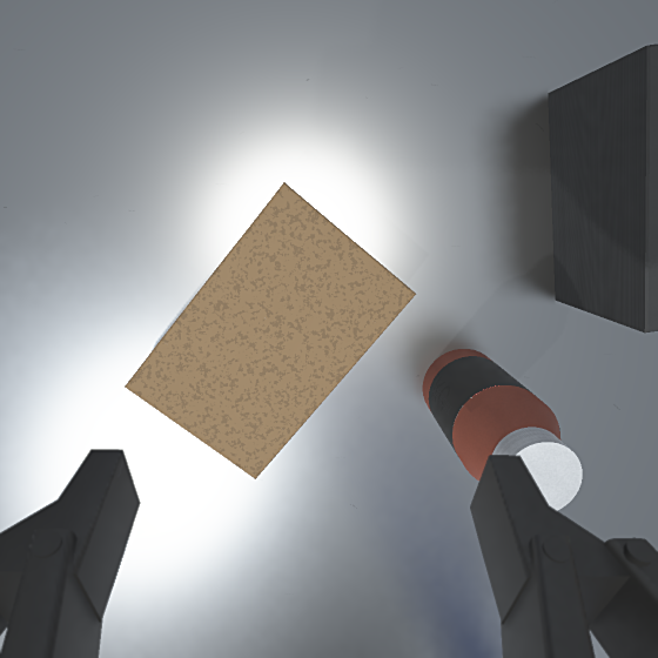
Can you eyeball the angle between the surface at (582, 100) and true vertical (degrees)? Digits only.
0

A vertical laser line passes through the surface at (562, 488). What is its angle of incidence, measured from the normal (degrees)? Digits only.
0

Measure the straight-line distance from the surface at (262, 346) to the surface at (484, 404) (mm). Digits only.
106

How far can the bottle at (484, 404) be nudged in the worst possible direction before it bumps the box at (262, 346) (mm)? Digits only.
41

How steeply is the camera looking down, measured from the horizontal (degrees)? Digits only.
76

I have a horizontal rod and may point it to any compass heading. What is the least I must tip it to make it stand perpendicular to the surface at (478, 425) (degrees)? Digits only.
24

